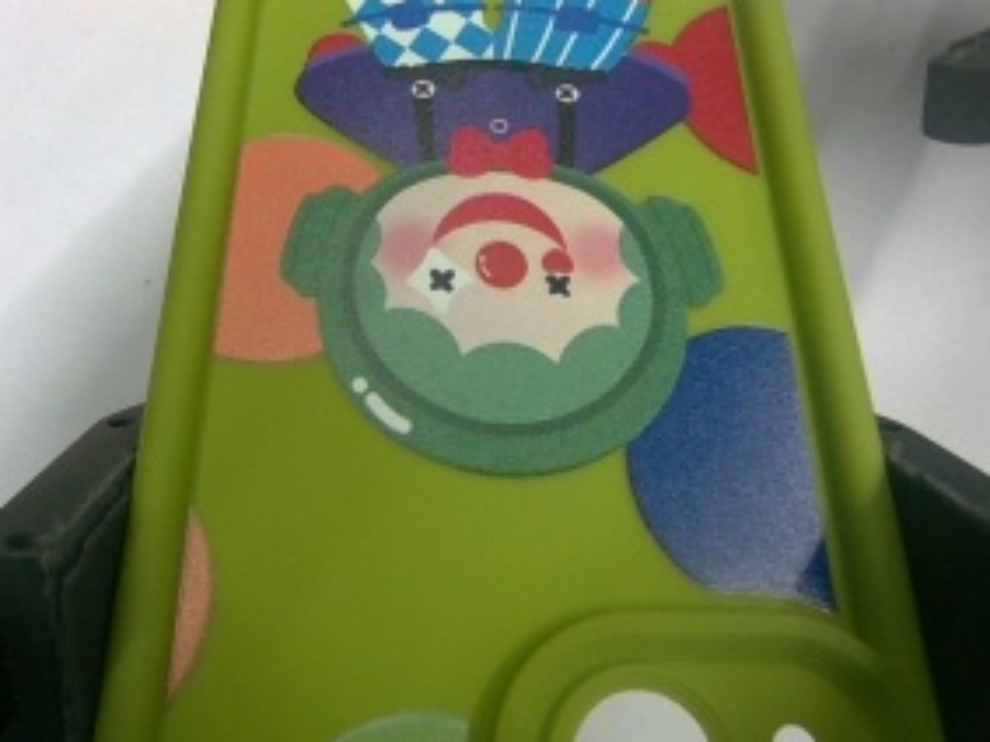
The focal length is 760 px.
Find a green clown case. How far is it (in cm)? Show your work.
Location: (512, 586)
Opposite edges: (152, 392), (865, 392)
Apparent span = 865 - 152 = 713 px
Actual span ≈ 6.8 cm
Distance = focal length * actual span / apparent span = 760 * 6.8 / 713 = 7.2 cm
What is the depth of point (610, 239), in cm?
8.0
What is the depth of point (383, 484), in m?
0.070
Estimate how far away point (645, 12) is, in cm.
9.2
